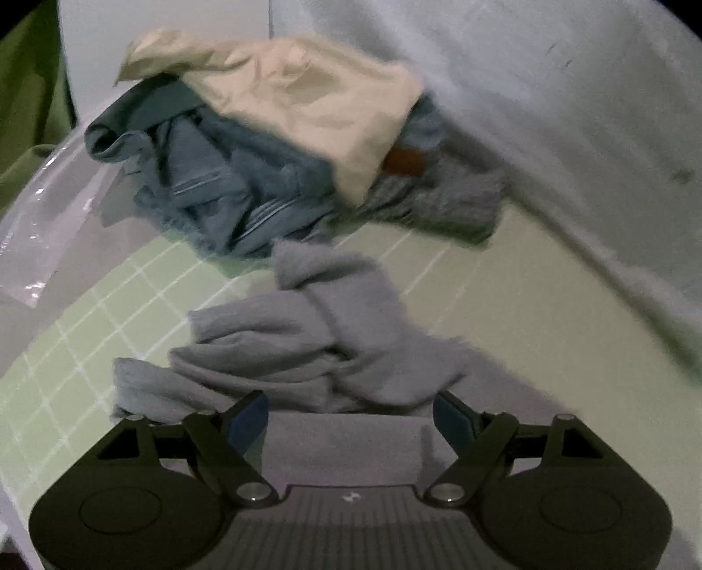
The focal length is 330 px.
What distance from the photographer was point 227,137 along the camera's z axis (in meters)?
0.232

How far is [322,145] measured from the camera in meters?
0.226

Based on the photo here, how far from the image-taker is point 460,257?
30.0 cm

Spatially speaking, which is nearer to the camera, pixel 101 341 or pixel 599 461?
pixel 599 461

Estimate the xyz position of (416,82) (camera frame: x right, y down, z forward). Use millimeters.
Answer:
(66, -243, 258)

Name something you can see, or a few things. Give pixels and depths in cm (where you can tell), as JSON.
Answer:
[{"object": "green gridded mat", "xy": [88, 346], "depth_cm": 19.2}, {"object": "rumpled grey garment", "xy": [333, 350]}, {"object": "clear plastic bag", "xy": [39, 228]}, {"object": "cream garment", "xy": [316, 105], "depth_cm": 23.5}]

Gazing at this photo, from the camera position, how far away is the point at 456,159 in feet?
1.257

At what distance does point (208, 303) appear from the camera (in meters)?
0.229

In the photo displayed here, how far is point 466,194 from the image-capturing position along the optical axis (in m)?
0.289

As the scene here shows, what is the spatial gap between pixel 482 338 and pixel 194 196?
0.857 ft

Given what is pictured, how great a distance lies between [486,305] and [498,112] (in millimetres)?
254

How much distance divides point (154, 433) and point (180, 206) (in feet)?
0.701

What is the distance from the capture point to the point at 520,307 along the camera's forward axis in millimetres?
282

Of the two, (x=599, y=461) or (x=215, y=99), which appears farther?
(x=215, y=99)

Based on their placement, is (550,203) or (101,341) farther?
(550,203)

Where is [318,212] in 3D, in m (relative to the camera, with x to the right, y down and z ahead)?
(-0.026, -0.090, 0.253)

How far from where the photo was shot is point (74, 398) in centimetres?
17.1

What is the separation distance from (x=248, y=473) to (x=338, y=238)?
242mm
